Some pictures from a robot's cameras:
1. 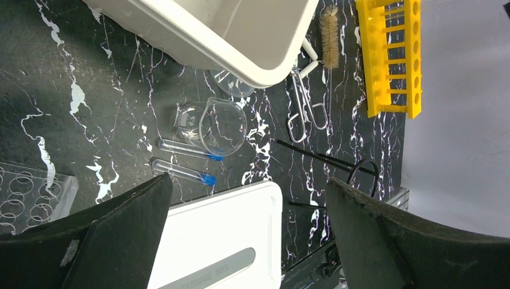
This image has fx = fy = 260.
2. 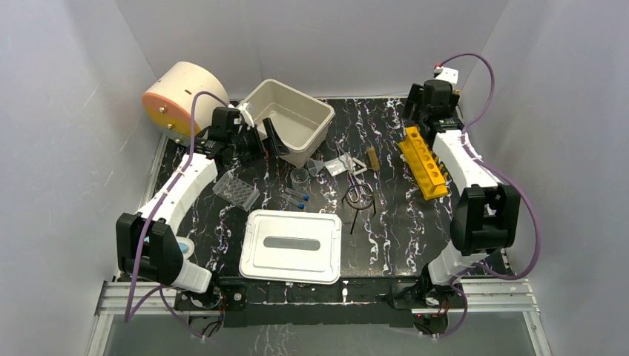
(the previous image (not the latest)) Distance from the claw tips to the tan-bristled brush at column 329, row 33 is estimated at 0.361 meters.
